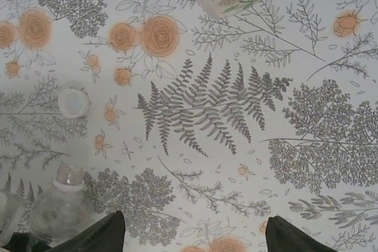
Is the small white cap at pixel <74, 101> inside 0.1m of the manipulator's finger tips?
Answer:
no
